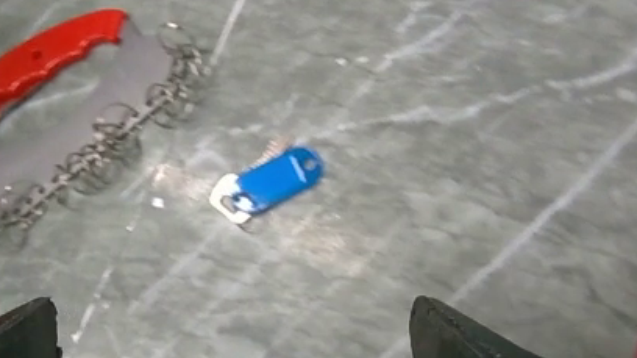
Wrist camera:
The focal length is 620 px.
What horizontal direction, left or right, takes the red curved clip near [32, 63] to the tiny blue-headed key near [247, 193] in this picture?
right
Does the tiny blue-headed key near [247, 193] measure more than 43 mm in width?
no
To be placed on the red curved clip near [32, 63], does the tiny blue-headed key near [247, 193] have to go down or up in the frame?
up
